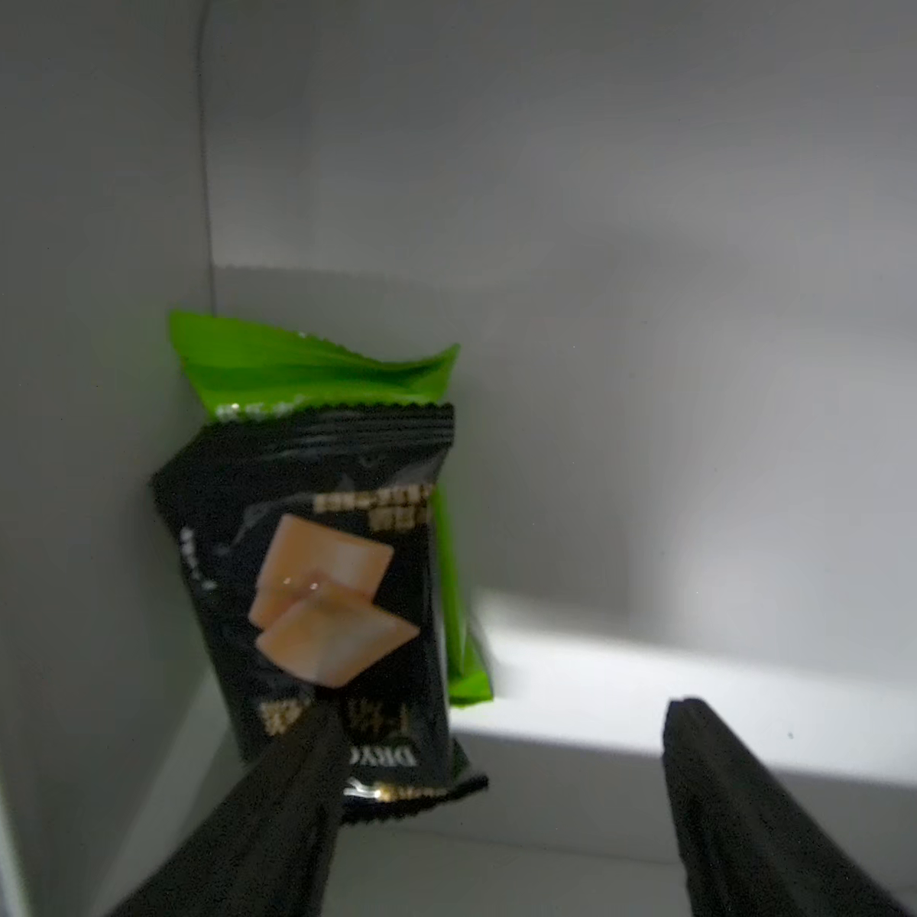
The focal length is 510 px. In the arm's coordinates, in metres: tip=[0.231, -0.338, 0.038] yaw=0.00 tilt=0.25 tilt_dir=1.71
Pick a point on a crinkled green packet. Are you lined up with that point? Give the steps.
Crinkled green packet: pixel (306, 366)
Spot straight below the gripper: (490, 672)
Offset right in the image ~ -0.034 m
Offset up in the image ~ 0.063 m
Image right, in the arm's axes = (cos(yaw), sin(yaw)) = (cos(0.00), sin(0.00)) = (1.000, 0.000)
Image up, in the arm's axes = (-sin(yaw), cos(yaw)) = (0.000, 1.000)
Move = offset right * image right + offset up * image up = -0.034 * (1.000, 0.000) + 0.063 * (0.000, 1.000) = (-0.034, 0.063) m
Target = tip + move = (0.231, -0.338) + (-0.034, 0.063) = (0.197, -0.275) m
Length of the move = sqrt((-0.034)**2 + 0.063**2) = 0.072 m
Lined up (within 0.02 m)? 0.072 >= 0.02, so no
